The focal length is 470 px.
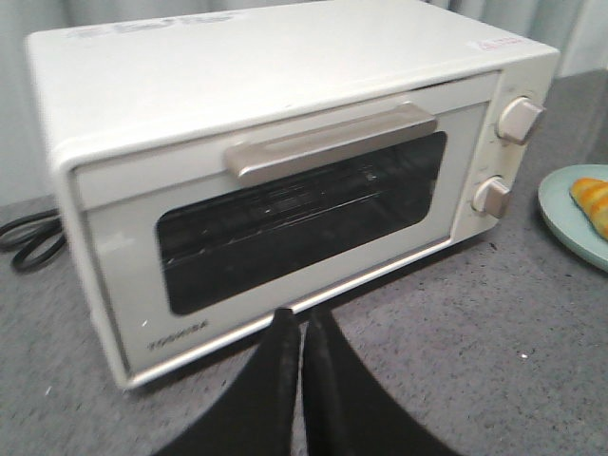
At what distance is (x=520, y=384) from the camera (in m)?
0.352

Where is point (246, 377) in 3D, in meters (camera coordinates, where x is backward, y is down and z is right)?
(-0.080, 0.029, -0.010)

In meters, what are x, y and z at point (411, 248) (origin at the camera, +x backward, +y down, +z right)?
(-0.412, 0.035, 0.094)

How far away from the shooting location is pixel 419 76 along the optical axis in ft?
1.005

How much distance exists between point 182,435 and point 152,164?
19.8cm

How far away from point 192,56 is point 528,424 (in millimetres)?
345

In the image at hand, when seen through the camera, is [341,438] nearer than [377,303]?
Yes

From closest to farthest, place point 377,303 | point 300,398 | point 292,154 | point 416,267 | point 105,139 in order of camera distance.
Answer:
1. point 300,398
2. point 105,139
3. point 292,154
4. point 377,303
5. point 416,267

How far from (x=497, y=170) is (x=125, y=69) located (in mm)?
300

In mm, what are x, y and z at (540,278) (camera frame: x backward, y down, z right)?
(-443, 65, 221)

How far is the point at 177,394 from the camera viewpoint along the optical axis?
0.341 meters

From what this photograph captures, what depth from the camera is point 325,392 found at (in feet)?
0.251

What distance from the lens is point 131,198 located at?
0.817 feet

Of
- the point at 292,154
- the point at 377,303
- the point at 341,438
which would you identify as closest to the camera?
the point at 341,438

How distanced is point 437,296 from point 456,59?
20.4 centimetres

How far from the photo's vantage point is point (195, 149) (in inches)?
9.92

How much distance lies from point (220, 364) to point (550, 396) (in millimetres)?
245

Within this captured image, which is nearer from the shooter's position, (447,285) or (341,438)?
(341,438)

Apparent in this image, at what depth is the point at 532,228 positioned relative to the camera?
503 mm

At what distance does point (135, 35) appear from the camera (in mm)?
357

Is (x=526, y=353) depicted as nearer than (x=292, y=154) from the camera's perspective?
No

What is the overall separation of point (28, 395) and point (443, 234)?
13.84 inches

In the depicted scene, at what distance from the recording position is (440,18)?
0.408 meters
